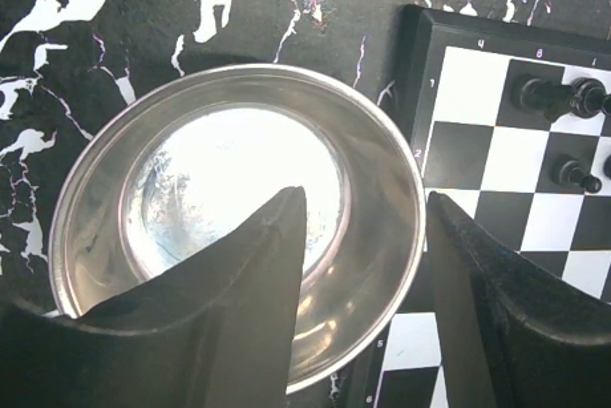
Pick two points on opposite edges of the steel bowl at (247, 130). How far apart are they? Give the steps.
True size ~ 13.6 cm
Edges: (80, 155), (414, 271)
Size in the image = sqrt((414 - 80)**2 + (271 - 155)**2) = 354 px
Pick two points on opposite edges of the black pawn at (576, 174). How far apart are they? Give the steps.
True size ~ 2.2 cm
Edges: (555, 168), (601, 182)
Size in the image = sqrt((601 - 555)**2 + (182 - 168)**2) = 48 px
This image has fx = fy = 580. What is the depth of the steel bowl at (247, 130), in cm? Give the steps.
Depth = focal length * true size / size in the image = 580 * 13.6 / 354 = 22.3 cm
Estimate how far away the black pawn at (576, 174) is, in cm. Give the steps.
Depth = focal length * true size / size in the image = 580 * 2.2 / 48 = 26.6 cm
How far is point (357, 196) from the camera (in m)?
0.255
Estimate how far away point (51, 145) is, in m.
0.218
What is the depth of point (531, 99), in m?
0.268
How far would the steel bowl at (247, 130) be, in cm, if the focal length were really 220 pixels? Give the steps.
Depth = focal length * true size / size in the image = 220 * 13.6 / 354 = 8.5 cm
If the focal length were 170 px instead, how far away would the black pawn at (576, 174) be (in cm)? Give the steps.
Depth = focal length * true size / size in the image = 170 * 2.2 / 48 = 7.8 cm
